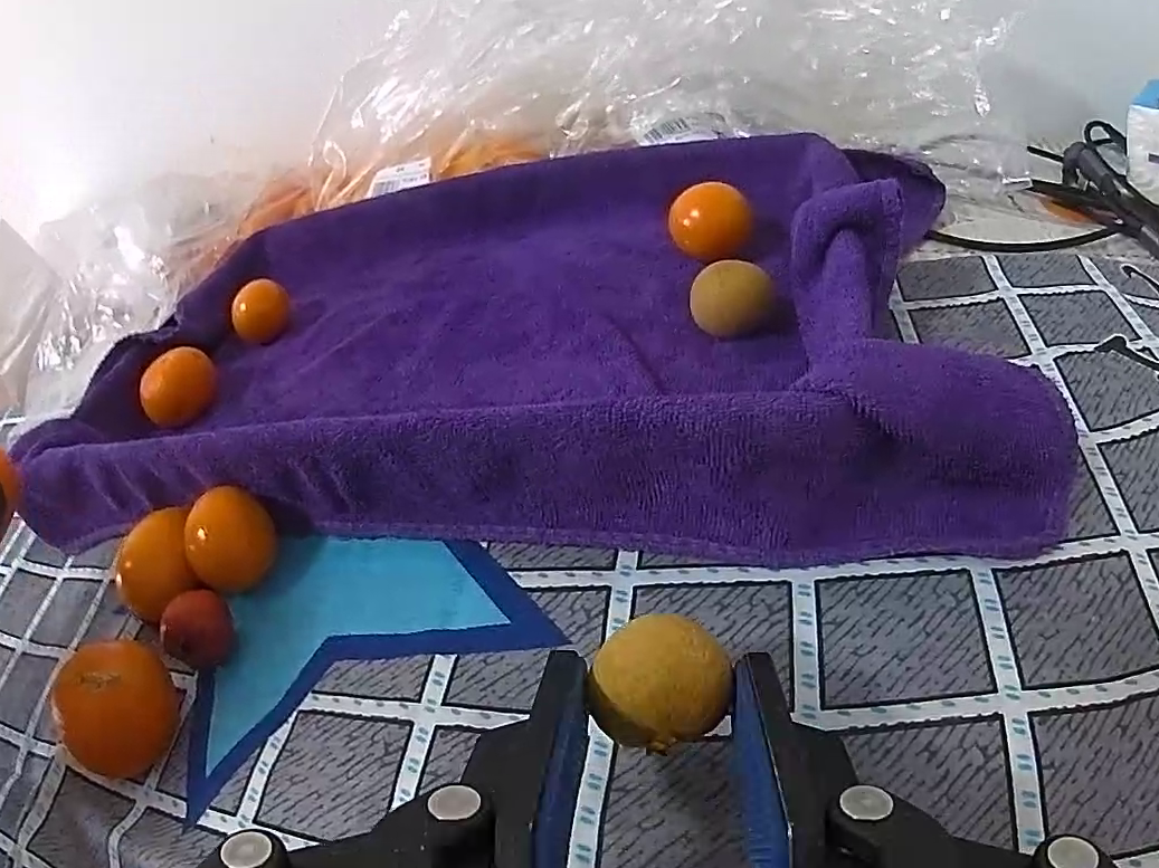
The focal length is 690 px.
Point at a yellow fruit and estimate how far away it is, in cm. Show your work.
Position in the image: (661, 677)
Opposite edges: (609, 735), (710, 634)
Size in pixels = √((710 − 609)² + (735 − 634)²) = 143 px
True size ≈ 2.4 cm
Distance = focal length × true size / size in pixels = 690 × 2.4 / 143 = 11.6 cm
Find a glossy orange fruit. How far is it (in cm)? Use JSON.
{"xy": [115, 697], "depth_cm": 13.0}
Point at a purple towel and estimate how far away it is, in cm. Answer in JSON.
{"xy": [493, 360], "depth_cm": 23.6}
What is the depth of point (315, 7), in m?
0.37
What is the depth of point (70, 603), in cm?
19.5
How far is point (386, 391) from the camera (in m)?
0.24
